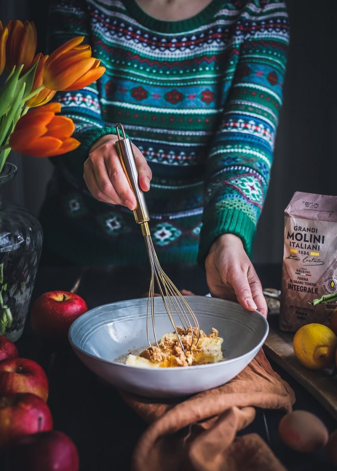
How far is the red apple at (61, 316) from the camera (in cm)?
72.2
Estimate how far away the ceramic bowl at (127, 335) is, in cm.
67.1
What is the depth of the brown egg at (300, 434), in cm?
48.2
